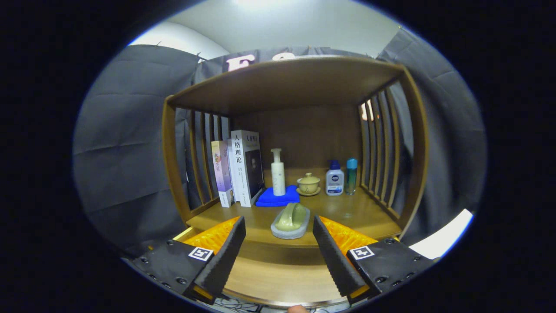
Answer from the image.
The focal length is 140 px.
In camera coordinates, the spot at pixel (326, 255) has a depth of 8.5 centimeters.
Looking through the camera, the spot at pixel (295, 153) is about 56.7 centimeters away.
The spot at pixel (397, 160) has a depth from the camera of 25.1 centimeters.
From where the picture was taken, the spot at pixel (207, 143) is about 46.1 centimeters away.
